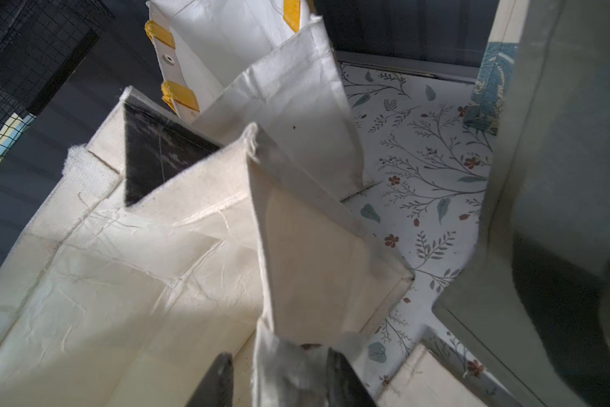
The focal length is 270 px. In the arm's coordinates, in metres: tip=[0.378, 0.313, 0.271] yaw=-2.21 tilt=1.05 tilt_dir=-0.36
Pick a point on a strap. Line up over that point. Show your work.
Strap: at (176, 92)
Where the gripper would land: (284, 367)
Offset right in the picture ~ -0.132 m
Offset up in the picture ~ 0.231 m
Picture right, in the arm's axes = (cos(yaw), sin(yaw)) = (cos(-2.21), sin(-2.21)) = (-0.597, -0.803)
Picture up, in the arm's axes = (-sin(yaw), cos(yaw)) = (0.803, -0.597)
Move = offset right * picture right + offset up * picture up = -0.132 * (-0.597, -0.803) + 0.231 * (0.803, -0.597) = (0.264, -0.032) m
New position = tip + move = (0.378, 0.313) + (0.264, -0.032) = (0.642, 0.281) m
Length of the move = sqrt(0.264**2 + (-0.032)**2) = 0.266 m
Lined up already (within 0.02 m)? 0.266 >= 0.02, so no
